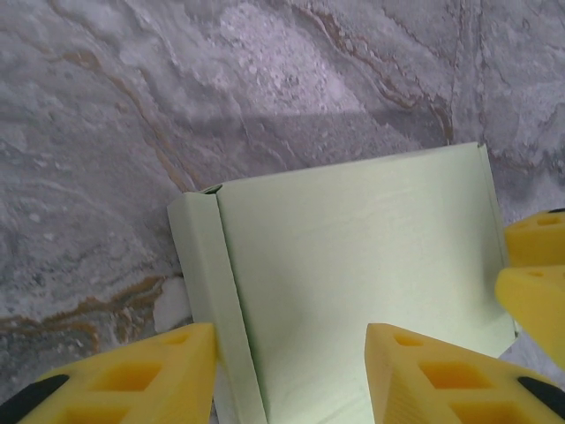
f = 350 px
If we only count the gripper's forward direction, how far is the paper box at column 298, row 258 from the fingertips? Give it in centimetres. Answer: 2.3
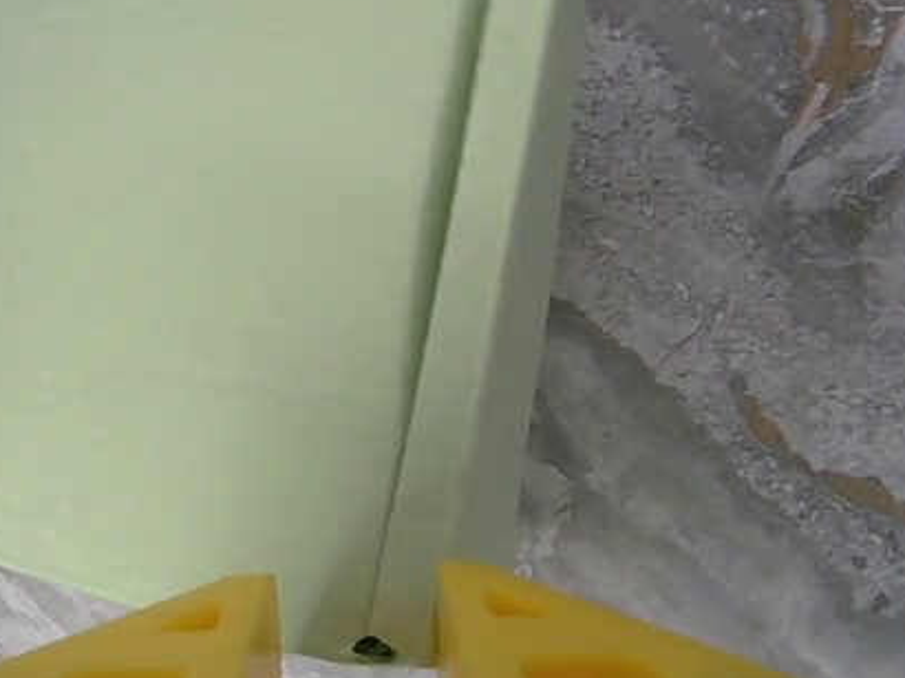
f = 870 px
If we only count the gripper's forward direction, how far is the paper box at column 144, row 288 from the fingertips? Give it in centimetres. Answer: 4.3
